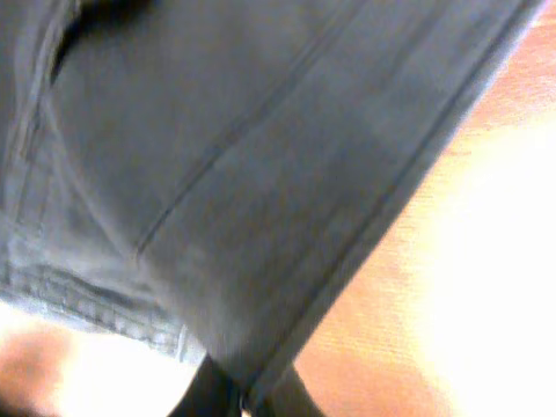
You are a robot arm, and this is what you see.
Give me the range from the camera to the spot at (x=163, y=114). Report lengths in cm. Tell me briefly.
Along the camera's viewing axis, the spot at (x=163, y=114) is 16.6 cm out.
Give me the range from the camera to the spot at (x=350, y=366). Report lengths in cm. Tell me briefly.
Along the camera's viewing axis, the spot at (x=350, y=366) is 20.4 cm out.
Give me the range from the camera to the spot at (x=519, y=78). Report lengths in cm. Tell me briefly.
Along the camera's viewing axis, the spot at (x=519, y=78) is 13.9 cm out.
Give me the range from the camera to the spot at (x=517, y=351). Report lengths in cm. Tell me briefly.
Along the camera's viewing axis, the spot at (x=517, y=351) is 17.3 cm out.
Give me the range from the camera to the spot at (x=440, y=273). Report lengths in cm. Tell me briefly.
Along the camera's viewing axis, the spot at (x=440, y=273) is 17.2 cm out.
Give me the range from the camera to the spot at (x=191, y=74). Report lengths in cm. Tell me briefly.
Along the camera's viewing axis, the spot at (x=191, y=74) is 15.8 cm out.
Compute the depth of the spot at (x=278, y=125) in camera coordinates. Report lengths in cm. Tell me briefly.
The z-distance from the camera to the spot at (x=278, y=125) is 15.2 cm.
